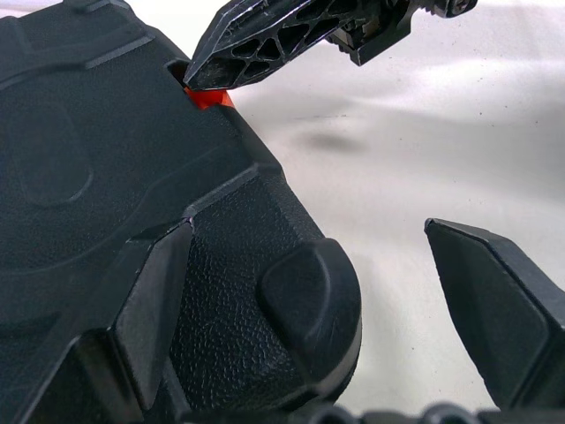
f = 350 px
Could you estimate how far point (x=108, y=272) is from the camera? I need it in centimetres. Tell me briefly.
Somewhere near 6.8 cm.
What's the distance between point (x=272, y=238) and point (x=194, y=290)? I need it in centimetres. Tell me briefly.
It's about 2.6 cm.
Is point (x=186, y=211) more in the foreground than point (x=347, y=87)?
yes
